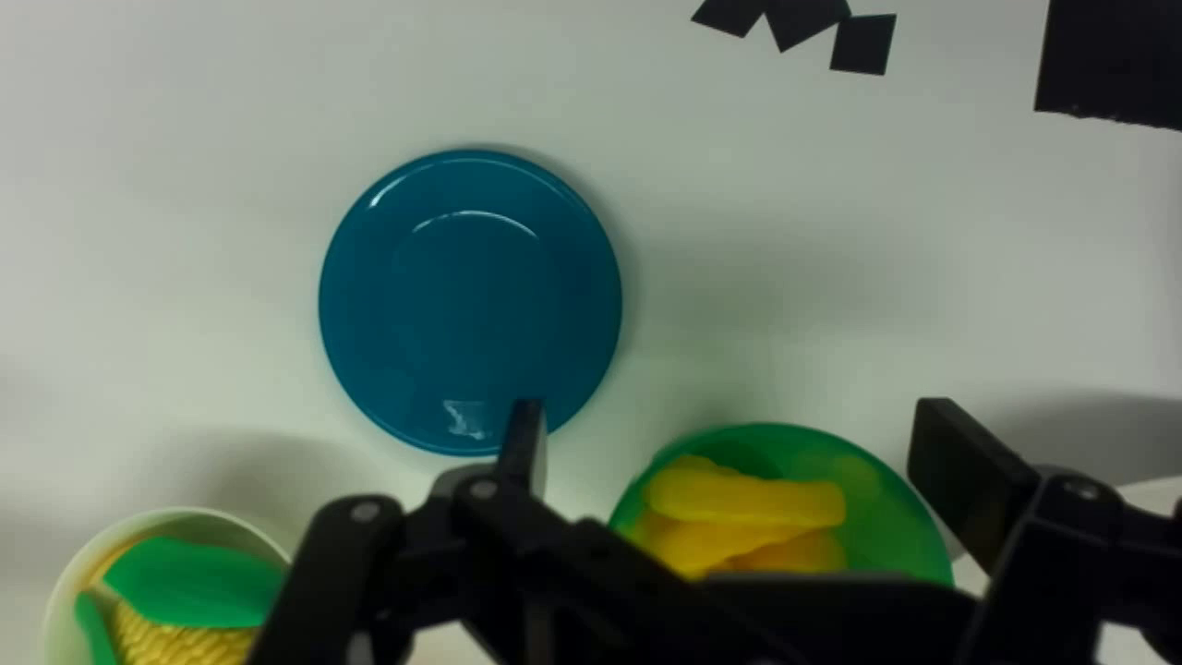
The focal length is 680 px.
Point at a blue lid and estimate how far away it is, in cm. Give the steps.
Position in the image: (469, 278)
Endpoints: (328, 358), (609, 244)
Size in pixels = √((609 − 328)² + (358 − 244)²) = 303 px
True size ≈ 9.7 cm
Distance from the camera = focal length × true size / size in pixels = 680 × 9.7 / 303 = 21.8 cm
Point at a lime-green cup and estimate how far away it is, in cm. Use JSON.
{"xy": [888, 534], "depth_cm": 15.6}
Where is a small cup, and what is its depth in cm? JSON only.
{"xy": [195, 525], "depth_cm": 19.3}
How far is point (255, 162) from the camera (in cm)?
23.1
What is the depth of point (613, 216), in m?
0.224
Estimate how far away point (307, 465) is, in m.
0.227
